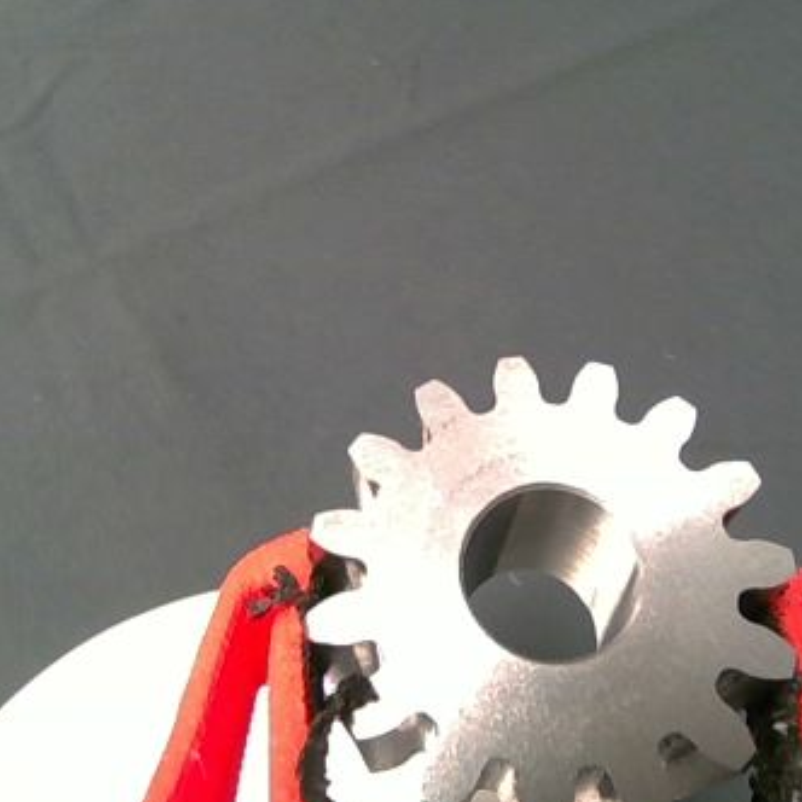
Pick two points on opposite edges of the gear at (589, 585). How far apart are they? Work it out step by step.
True span ≈ 3.3 cm
Opposite edges: (372, 679), (722, 529)
Apparent span = sqrt((722 - 372)^2 + (679 - 529)^2) = 381 px
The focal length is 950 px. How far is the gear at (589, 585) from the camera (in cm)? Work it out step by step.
Distance from the camera = focal length * true span / apparent span = 950 * 3.3 / 381 = 8.2 cm
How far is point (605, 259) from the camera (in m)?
0.236
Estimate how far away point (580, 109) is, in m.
0.259
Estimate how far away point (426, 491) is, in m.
0.086
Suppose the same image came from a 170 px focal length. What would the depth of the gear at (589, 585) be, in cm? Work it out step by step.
Distance from the camera = focal length * true span / apparent span = 170 * 3.3 / 381 = 1.5 cm
